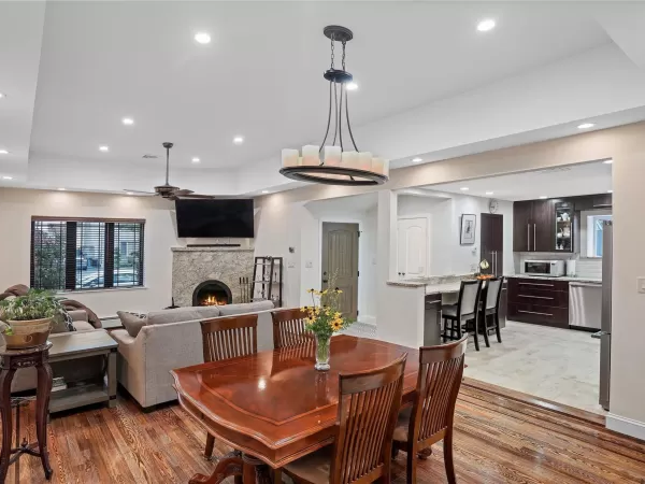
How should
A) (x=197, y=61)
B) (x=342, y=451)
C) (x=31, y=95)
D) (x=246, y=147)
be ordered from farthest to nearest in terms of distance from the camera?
(x=246, y=147), (x=197, y=61), (x=31, y=95), (x=342, y=451)

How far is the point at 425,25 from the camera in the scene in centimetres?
261

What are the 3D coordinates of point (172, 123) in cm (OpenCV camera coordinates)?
(-178, -141, 461)

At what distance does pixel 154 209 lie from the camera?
7.69m

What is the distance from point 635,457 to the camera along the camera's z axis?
10.1ft

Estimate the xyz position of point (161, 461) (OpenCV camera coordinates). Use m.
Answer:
(-1.14, 1.55, 2.74)

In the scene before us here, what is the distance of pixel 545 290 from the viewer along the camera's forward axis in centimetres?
782

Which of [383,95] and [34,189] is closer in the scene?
[383,95]

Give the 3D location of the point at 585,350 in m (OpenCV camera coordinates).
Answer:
(3.76, 1.55, 6.07)

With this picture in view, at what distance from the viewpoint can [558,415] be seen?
3.75 meters

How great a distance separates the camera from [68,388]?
362 centimetres

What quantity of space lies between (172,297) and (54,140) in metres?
3.62

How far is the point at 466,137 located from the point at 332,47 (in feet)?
5.80

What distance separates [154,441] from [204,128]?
3493 mm

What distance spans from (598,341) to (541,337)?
2.63 ft

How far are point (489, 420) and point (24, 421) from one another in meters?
4.04

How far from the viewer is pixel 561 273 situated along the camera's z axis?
8.10 metres

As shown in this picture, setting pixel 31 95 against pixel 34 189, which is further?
pixel 34 189

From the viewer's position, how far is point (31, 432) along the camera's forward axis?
3053mm

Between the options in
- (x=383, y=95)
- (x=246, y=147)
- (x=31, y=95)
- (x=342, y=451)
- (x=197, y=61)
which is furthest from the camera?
(x=246, y=147)

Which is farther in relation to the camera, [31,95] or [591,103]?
[591,103]

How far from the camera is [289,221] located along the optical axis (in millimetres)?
7193

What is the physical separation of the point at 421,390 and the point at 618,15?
1989 millimetres
